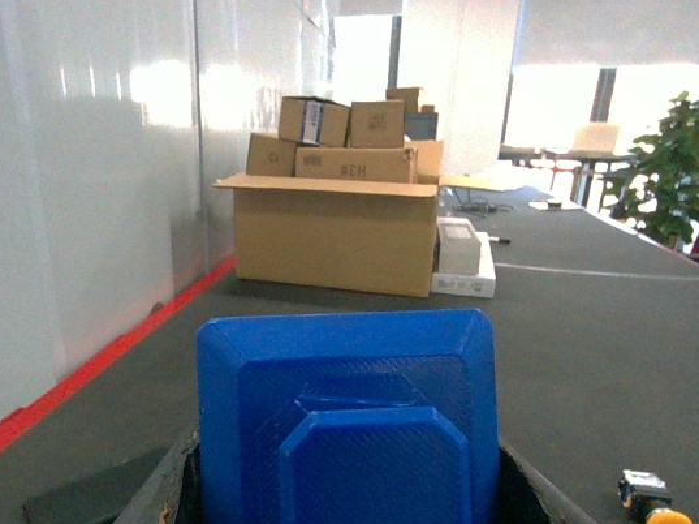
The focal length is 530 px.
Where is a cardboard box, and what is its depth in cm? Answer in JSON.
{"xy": [310, 120], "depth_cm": 120.1}
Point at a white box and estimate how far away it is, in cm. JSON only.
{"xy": [480, 284], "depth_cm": 121.0}
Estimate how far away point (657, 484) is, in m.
0.535
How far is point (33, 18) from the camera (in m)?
0.710
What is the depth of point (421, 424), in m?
0.070
